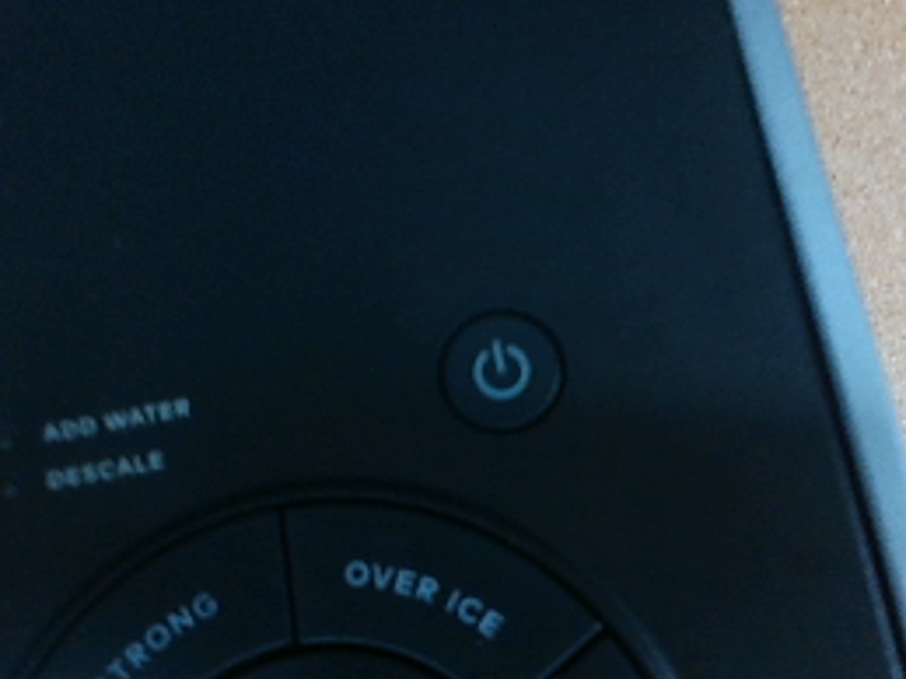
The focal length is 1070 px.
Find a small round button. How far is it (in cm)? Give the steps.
Location: (501, 369)
Opposite edges: (446, 371), (561, 371)
Apparent size = 561 − 446 = 115 px
Real size ≈ 1.1 cm
Distance from the camera = focal length × real size / apparent size = 1070 × 1.1 / 115 = 10.2 cm
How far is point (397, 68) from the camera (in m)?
0.11
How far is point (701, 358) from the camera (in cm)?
10.5
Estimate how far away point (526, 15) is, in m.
0.12
